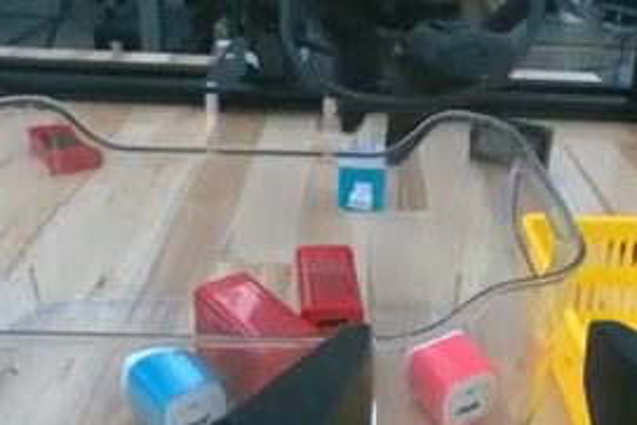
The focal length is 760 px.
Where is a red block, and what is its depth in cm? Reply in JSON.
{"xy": [332, 308], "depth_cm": 33.0}
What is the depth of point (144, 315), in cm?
40.2
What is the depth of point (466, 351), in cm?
25.0
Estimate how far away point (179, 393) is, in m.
0.25
